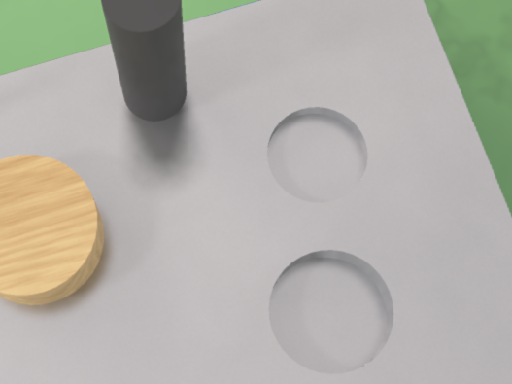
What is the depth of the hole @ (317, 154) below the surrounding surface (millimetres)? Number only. 6
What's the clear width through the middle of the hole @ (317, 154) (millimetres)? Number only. 33
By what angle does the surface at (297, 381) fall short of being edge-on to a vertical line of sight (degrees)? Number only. 90
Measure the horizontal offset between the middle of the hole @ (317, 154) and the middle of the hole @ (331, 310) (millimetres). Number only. 51
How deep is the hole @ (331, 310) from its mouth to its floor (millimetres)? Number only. 11
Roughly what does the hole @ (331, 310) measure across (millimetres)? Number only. 39
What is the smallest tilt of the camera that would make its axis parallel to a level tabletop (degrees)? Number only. 74
